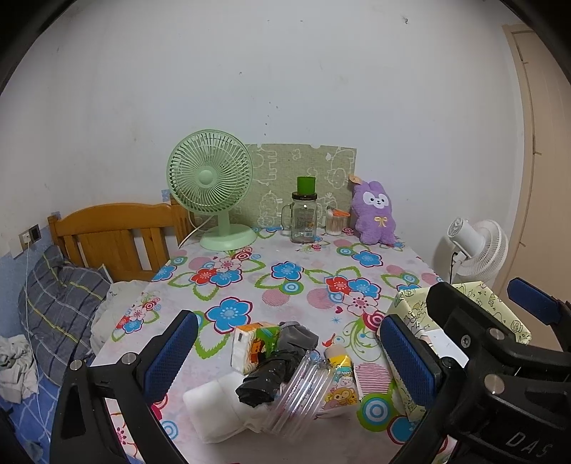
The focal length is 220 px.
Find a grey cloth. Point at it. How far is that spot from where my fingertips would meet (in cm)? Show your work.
Where the fingertips would meet: at (287, 307), depth ≈ 13.1 cm
Grey cloth: at (296, 339), depth ≈ 27.3 cm
Ahead = object depth − fingertip depth = 27.3 − 13.1 = 14.2 cm
Right of the fingertips ≈ 1.2 cm
Down from the fingertips ≈ 8.3 cm
Distance = √(ahead² + right² + down²) = √(14.2² + 1.2² + 8.3²) = 16.5 cm
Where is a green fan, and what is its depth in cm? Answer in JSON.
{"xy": [209, 168], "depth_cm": 45.4}
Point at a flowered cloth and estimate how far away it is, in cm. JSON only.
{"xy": [338, 286], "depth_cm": 44.8}
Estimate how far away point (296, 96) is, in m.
0.579
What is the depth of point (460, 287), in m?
0.266
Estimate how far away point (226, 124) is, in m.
0.608
